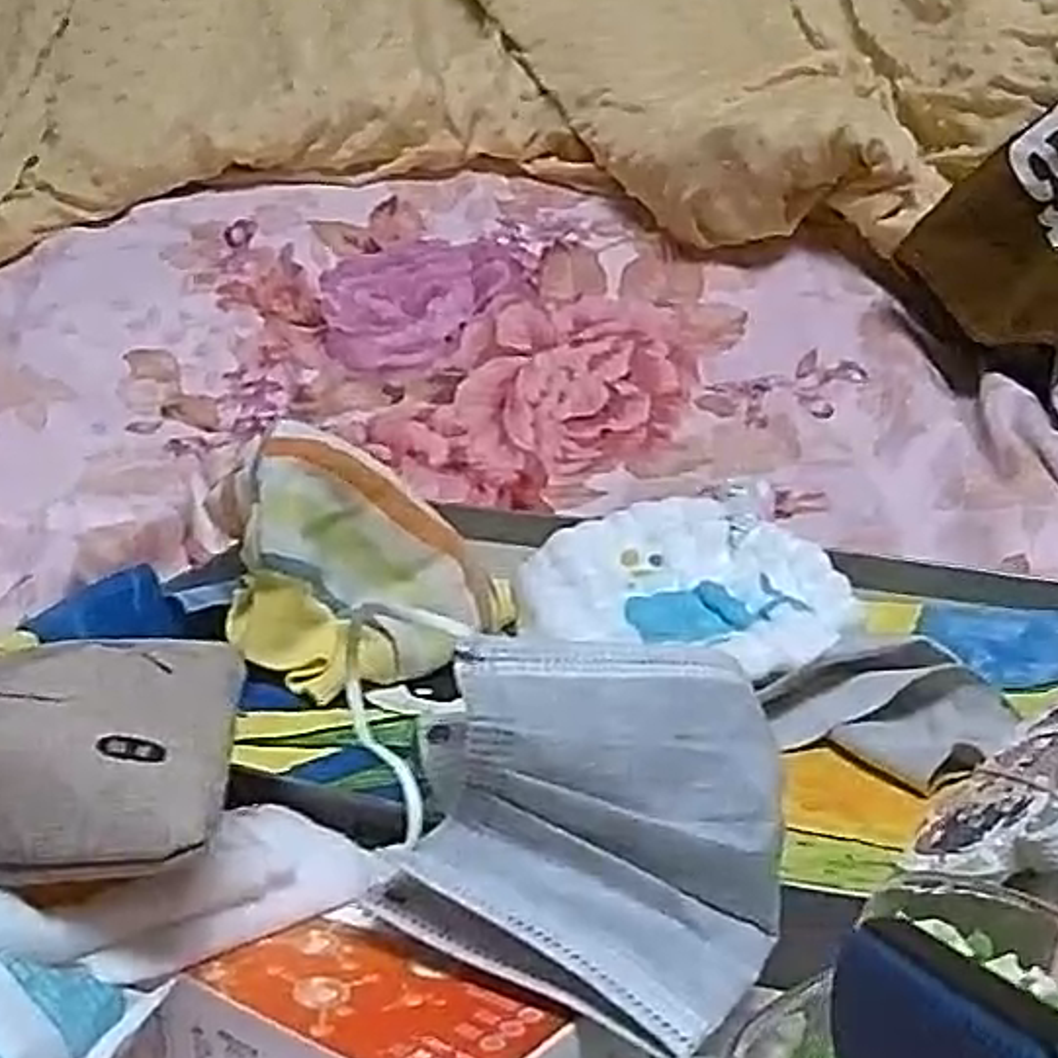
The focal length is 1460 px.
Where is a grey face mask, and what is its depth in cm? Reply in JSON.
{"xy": [605, 806], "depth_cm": 33.2}
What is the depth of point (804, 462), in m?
0.720
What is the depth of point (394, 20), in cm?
98.6
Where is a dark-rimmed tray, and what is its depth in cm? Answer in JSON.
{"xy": [998, 589], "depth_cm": 53.0}
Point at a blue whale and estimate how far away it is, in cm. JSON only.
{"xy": [695, 605], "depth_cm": 52.5}
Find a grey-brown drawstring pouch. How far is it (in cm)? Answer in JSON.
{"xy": [2, 773], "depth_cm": 31.3}
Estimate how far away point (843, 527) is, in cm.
65.7
